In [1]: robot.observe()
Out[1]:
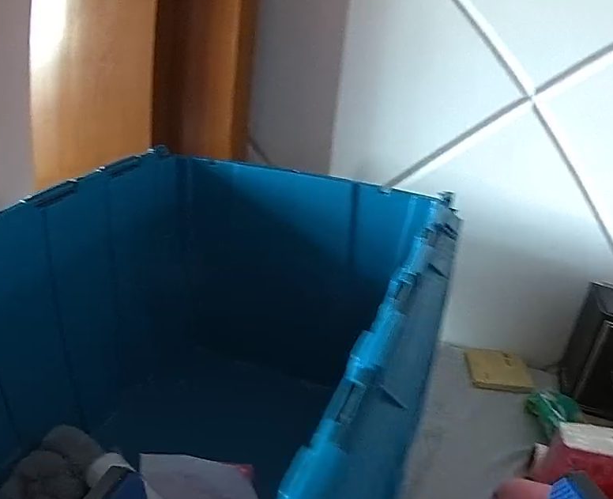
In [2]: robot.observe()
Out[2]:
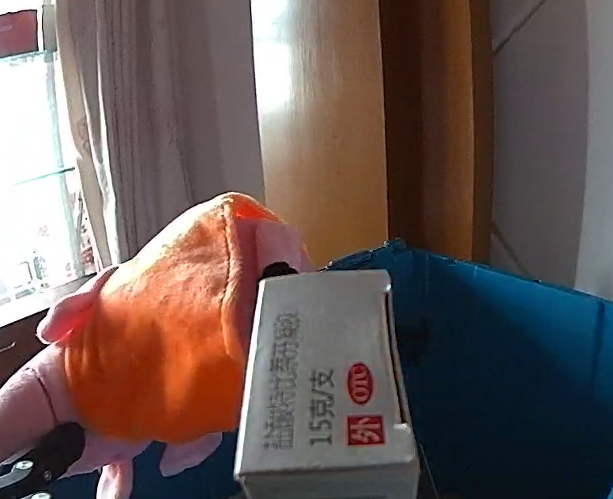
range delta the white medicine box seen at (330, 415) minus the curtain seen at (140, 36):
-1.19m
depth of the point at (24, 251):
1.44m
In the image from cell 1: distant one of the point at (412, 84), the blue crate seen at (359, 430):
the point at (412, 84)
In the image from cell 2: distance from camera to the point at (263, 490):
0.06m
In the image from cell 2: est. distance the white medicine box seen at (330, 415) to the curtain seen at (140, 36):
1.44m
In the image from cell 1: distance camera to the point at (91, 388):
0.54m
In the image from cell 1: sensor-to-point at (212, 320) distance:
0.71m
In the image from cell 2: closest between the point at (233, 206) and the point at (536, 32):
the point at (233, 206)
